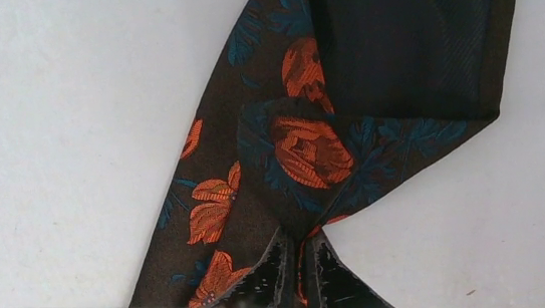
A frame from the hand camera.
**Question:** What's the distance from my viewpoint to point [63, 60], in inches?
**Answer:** 5.7

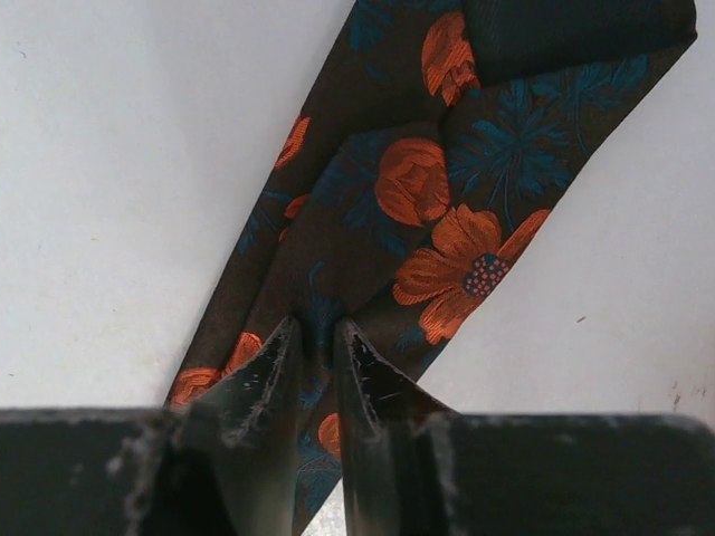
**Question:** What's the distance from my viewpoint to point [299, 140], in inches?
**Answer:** 5.1

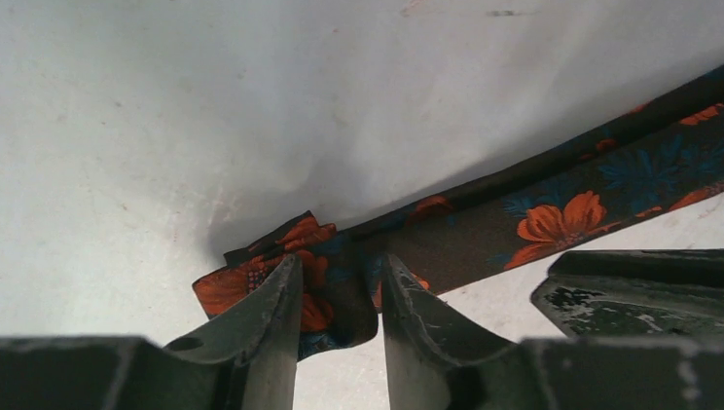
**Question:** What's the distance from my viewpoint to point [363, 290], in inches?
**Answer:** 6.3

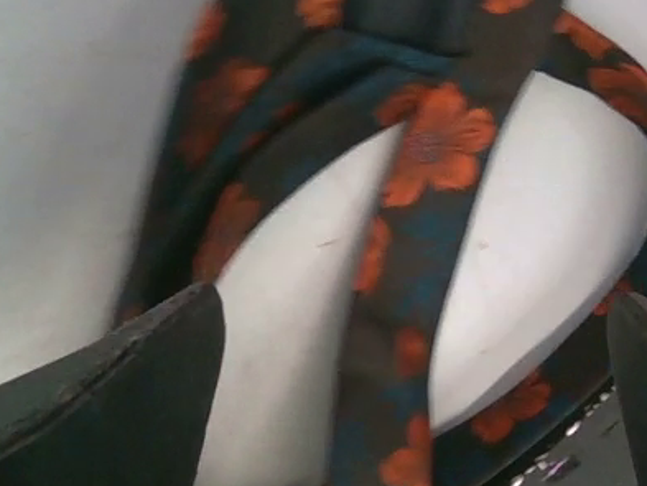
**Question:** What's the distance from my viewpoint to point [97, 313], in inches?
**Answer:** 10.9

